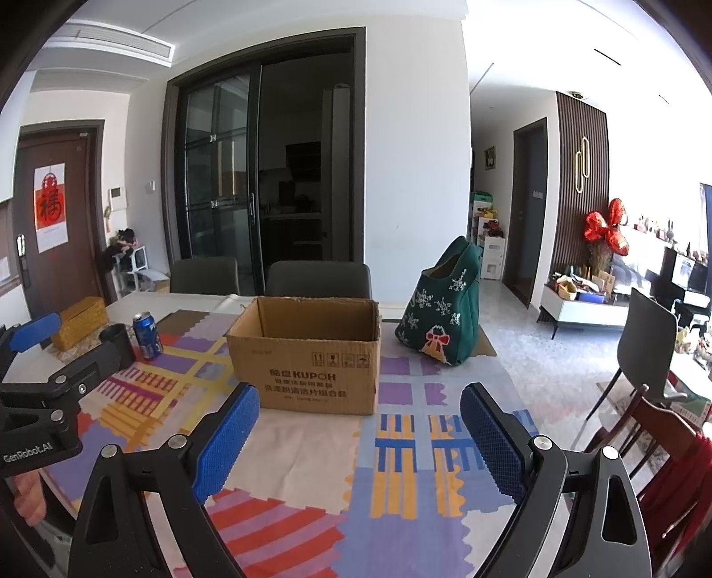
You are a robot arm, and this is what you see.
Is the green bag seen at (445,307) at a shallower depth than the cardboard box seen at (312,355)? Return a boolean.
False
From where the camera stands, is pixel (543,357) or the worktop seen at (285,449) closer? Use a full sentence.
The nearer to the camera, of pixel (543,357) and the worktop seen at (285,449), is the worktop seen at (285,449).
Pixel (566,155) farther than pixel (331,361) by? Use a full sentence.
The difference in camera distance, pixel (566,155) minus pixel (331,361), is 1.284 m.
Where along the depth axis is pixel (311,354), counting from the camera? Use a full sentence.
The z-distance from the camera to pixel (311,354) is 0.376 m.
